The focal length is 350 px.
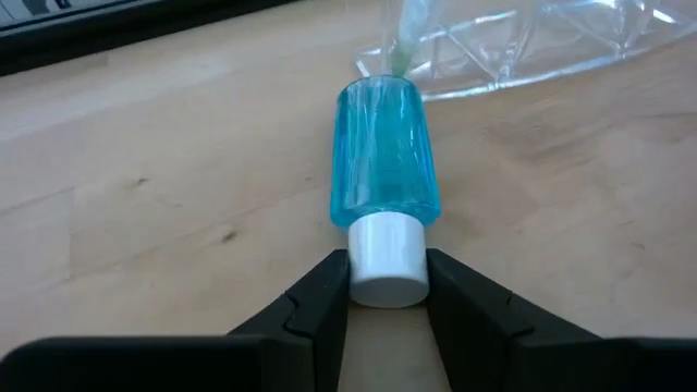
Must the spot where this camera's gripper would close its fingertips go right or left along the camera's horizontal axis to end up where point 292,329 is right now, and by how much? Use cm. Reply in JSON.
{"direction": "left", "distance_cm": 2.0}

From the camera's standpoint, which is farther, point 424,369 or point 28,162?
point 28,162

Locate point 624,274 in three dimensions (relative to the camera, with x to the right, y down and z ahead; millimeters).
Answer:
(83, 23, 106)

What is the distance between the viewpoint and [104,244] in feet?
0.403

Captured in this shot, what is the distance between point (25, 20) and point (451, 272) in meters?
0.273

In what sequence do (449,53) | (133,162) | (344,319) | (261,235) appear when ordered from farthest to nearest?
1. (449,53)
2. (133,162)
3. (261,235)
4. (344,319)

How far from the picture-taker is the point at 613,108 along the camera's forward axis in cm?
14.9

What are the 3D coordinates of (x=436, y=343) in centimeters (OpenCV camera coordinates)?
(2.3, 4.0, 9.7)

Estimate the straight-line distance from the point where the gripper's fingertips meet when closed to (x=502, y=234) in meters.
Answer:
0.041

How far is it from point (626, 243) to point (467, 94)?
84 millimetres

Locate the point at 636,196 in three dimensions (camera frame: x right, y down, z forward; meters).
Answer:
(0.100, -0.001, 0.122)

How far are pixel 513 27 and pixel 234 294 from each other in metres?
0.185

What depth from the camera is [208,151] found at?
5.76 inches

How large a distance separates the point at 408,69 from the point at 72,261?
15.6 cm

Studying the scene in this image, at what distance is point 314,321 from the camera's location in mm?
63

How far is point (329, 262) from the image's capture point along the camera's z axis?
0.094 meters

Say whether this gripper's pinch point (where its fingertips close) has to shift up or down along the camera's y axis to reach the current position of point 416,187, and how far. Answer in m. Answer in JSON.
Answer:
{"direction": "up", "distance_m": 0.022}

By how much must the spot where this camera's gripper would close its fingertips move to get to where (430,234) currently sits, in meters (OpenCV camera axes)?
(0.016, -0.007, 0.008)

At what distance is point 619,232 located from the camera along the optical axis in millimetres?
115

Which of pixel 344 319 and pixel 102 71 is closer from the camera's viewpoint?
pixel 344 319

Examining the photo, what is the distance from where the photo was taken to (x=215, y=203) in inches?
5.14

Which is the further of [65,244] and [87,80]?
[87,80]

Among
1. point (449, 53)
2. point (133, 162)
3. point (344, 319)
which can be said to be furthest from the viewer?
point (449, 53)

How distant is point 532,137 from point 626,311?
0.233 feet

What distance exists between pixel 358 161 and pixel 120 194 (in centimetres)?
9.6

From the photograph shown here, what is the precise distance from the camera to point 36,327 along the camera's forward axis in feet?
0.350

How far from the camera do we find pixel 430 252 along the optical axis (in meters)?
0.102
